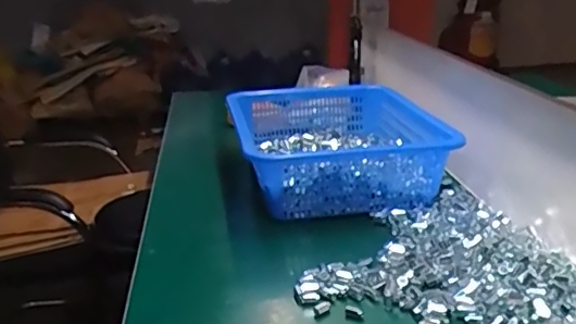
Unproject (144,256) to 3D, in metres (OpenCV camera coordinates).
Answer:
(-0.206, 0.134, 0.867)

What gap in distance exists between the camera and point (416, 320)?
2.333 feet

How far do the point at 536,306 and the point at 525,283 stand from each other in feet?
0.113

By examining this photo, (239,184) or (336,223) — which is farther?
(239,184)

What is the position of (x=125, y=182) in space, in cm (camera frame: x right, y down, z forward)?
(-49.0, 6.1, 182.7)

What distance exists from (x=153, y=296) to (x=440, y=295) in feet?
1.174

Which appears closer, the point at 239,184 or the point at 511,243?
the point at 511,243

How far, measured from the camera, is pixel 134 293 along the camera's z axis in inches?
30.49

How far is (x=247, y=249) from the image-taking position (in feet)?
2.980

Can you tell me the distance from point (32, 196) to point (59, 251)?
215 millimetres

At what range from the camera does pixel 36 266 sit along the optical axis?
1569mm

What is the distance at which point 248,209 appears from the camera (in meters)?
1.029

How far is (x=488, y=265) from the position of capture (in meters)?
0.783

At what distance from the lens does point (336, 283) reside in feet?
2.544

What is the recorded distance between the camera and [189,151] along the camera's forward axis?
4.535 ft

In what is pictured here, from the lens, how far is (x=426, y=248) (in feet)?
2.750

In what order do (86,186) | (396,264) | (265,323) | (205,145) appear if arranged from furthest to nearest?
1. (86,186)
2. (205,145)
3. (396,264)
4. (265,323)

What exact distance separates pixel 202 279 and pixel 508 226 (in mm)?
446

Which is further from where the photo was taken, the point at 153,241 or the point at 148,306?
the point at 153,241

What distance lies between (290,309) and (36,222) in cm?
103.3

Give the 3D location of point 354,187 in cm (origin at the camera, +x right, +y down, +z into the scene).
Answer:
(10.6, 4.1, 96.3)

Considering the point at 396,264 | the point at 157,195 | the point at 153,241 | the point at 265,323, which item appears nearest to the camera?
the point at 265,323

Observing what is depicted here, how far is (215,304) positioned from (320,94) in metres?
0.669
